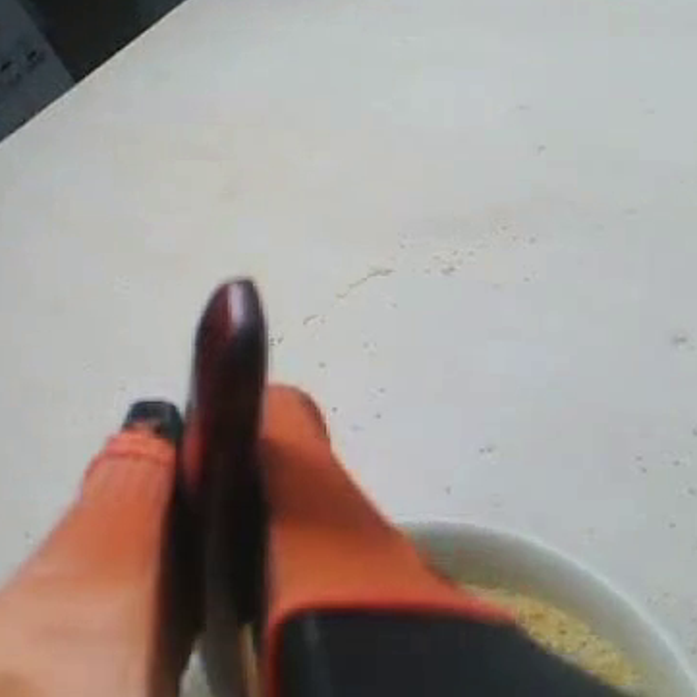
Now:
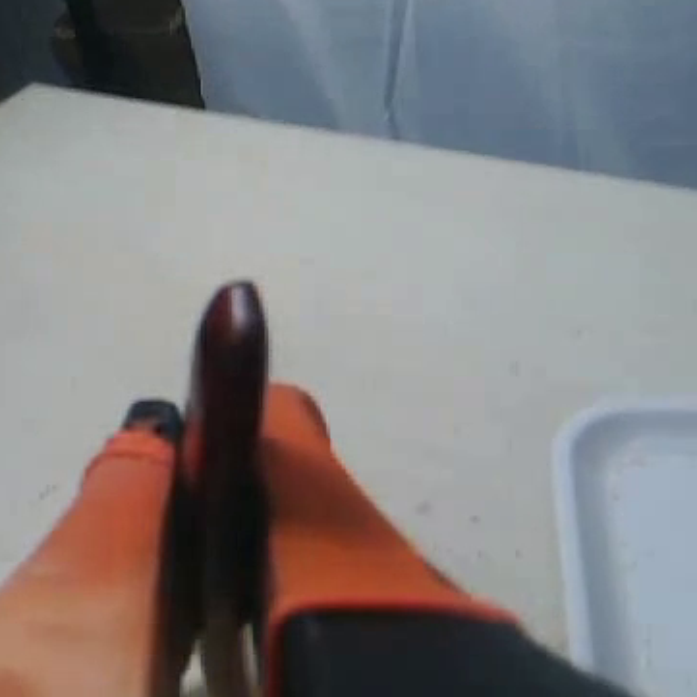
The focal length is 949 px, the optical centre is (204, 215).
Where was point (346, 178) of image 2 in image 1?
[561, 24]
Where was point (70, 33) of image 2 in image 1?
out of view
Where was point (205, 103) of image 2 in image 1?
out of view
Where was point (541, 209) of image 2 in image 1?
out of view
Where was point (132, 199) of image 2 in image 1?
[329, 75]
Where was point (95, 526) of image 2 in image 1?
on the gripper
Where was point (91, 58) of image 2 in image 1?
out of view
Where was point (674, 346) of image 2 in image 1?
out of view
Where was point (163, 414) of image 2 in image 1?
on the gripper
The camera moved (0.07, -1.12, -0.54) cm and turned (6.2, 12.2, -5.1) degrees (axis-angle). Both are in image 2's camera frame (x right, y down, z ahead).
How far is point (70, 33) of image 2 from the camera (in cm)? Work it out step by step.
Match in image 1: out of view, so can't triangulate
Estimated depth ≈ 90.9 cm
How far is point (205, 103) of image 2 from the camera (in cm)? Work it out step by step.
Match in image 1: out of view, so can't triangulate
Estimated depth ≈ 85.0 cm
